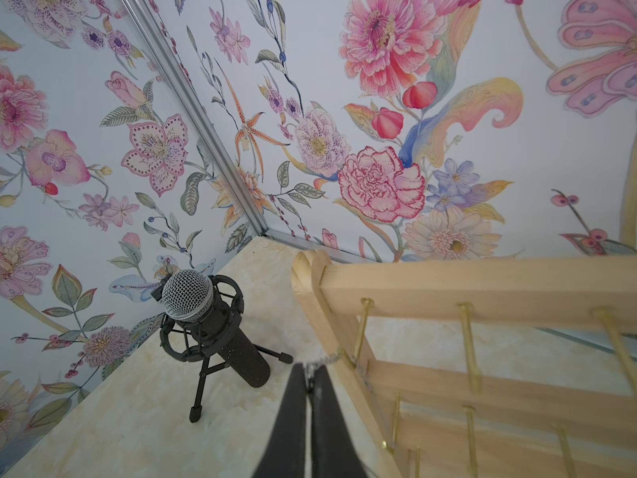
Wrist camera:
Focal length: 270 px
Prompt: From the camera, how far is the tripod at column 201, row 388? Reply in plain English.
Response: From the viewpoint of this photo, the tripod at column 201, row 388 is 0.408 m away.

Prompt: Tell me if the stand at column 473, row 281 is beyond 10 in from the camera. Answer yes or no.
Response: no

